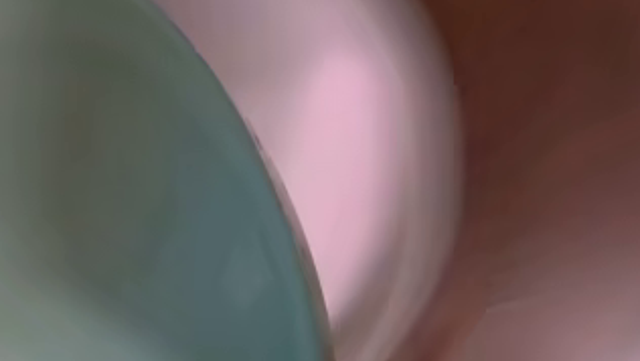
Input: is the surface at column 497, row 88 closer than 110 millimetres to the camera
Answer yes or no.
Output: no
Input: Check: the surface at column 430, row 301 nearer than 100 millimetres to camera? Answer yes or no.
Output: no
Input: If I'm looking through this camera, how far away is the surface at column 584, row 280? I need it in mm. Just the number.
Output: 198
